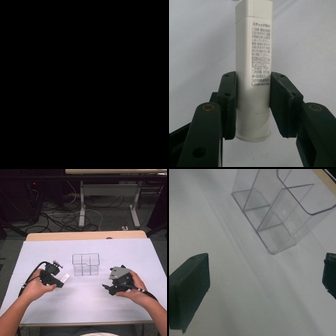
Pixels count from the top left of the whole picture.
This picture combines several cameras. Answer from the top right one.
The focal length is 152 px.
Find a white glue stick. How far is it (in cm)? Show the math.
Position in the image: (254, 69)
Endpoints: (236, 70), (270, 70)
Span in pixels = 270 - 236 = 34 px
Physical span ≈ 2.3 cm
Distance = focal length × physical span / span in pixels = 152 × 2.3 / 34 = 10.3 cm
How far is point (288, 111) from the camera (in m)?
0.078
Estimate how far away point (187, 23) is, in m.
0.166
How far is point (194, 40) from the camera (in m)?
0.166
